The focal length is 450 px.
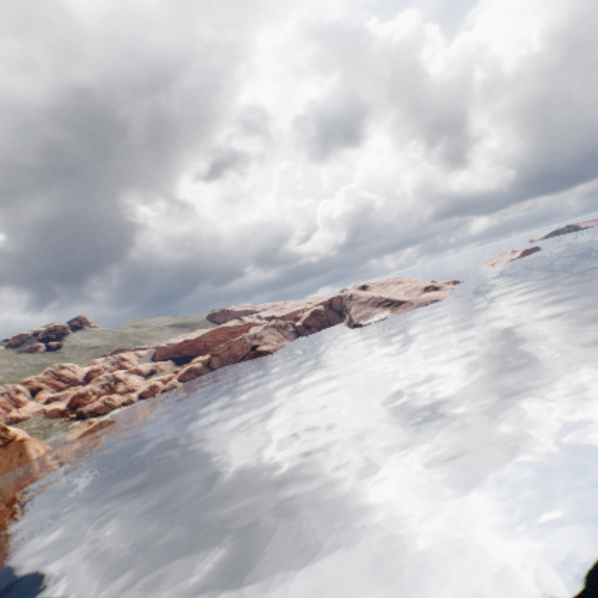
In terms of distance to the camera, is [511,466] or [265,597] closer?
[265,597]

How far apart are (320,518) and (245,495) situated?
35.1 ft

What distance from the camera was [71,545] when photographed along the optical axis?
43344 mm

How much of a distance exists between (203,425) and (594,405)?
56336 millimetres

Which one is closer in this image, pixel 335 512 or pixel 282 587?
pixel 282 587

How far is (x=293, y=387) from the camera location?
259 feet

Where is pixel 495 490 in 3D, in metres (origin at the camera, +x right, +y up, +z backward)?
(12.83, -12.50, -27.75)

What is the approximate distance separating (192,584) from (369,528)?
1216 cm

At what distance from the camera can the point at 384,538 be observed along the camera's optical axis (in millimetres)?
27076

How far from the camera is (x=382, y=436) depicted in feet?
142

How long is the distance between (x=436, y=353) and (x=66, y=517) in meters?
52.3

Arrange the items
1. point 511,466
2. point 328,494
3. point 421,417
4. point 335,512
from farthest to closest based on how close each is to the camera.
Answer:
point 421,417
point 328,494
point 335,512
point 511,466

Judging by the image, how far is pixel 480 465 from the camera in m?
31.5

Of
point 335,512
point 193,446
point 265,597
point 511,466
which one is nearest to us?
point 265,597

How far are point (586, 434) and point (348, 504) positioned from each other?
18086mm

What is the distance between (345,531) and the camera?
2939cm

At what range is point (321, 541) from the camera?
29276 mm

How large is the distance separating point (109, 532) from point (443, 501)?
31953 mm

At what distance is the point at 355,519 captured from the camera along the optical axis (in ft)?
99.4

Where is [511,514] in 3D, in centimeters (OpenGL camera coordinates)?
(1248, -1269, -2492)

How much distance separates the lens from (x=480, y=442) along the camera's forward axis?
3493 cm

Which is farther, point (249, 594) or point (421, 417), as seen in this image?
point (421, 417)

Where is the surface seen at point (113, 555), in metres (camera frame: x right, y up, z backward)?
(-15.13, -21.28, -38.16)
